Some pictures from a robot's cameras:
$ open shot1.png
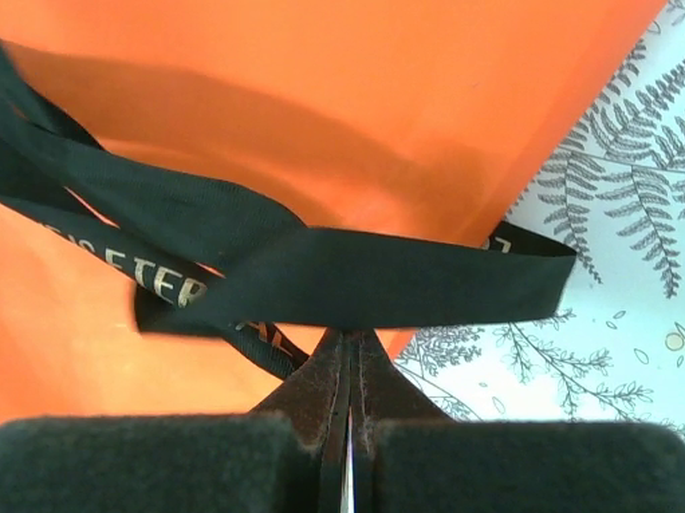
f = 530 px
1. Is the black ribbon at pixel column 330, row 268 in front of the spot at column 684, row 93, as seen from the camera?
Yes
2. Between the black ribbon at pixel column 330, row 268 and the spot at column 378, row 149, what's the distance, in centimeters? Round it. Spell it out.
Seven centimetres
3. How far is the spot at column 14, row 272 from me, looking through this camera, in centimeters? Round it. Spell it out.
Twenty-two centimetres
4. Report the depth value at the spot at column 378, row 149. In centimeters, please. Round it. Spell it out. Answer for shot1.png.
Twenty centimetres
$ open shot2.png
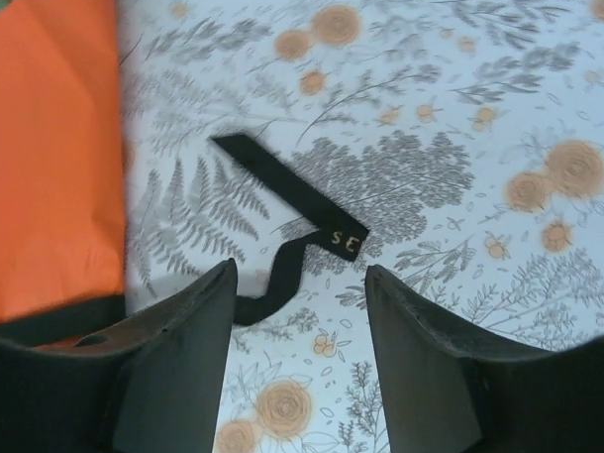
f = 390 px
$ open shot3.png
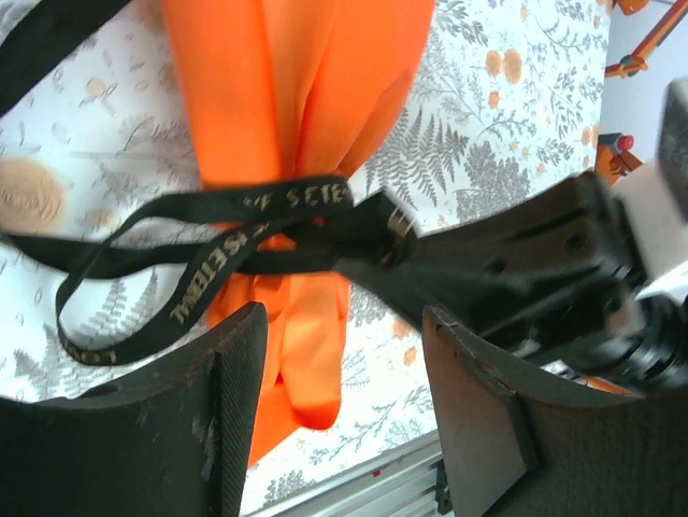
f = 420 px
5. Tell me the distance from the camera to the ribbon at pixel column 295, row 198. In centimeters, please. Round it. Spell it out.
Twenty-five centimetres
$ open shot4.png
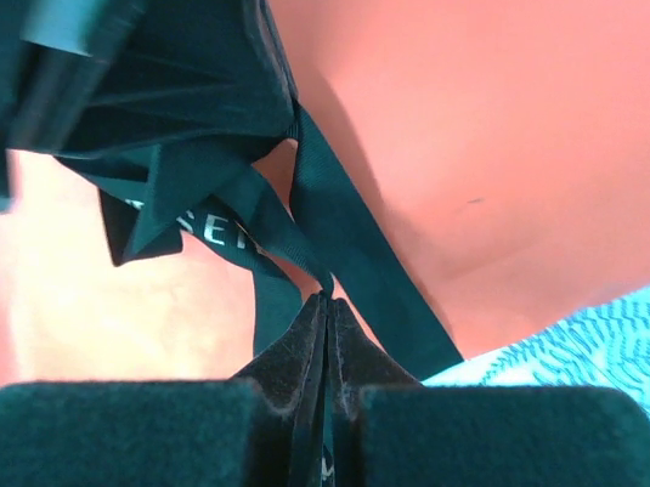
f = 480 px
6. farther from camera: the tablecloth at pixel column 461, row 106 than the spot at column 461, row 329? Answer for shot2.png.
Yes
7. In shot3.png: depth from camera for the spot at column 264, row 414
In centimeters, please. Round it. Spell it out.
Twenty-seven centimetres
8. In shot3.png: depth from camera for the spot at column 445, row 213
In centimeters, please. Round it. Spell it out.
Forty-six centimetres
